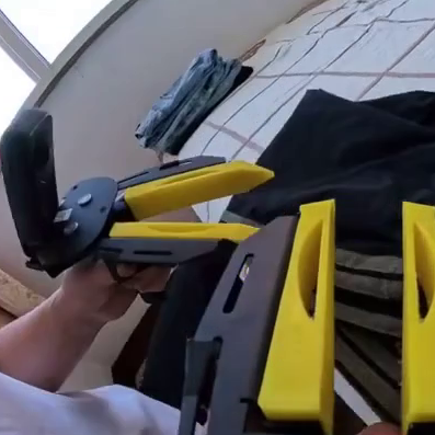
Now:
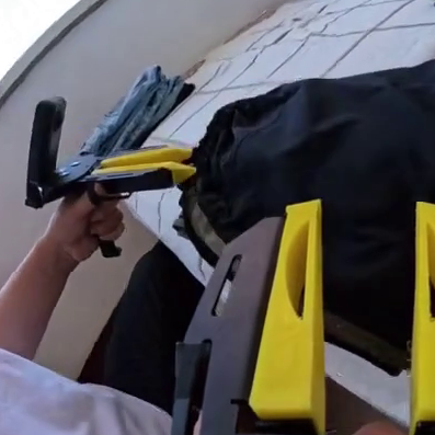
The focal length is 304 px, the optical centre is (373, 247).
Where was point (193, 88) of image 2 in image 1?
[251, 71]
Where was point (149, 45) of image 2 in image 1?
[208, 25]
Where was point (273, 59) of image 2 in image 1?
[335, 45]
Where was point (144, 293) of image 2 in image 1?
[189, 287]
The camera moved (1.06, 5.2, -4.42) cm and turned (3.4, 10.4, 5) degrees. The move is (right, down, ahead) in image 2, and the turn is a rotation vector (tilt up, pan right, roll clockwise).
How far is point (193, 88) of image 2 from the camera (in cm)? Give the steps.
In image 1: (251, 71)
Lens distortion: too large to triangulate
Depth by eye ~ 80.0 cm
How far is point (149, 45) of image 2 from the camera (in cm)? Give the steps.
In image 1: (208, 25)
Lens distortion: too large to triangulate
Depth by eye ~ 88.2 cm
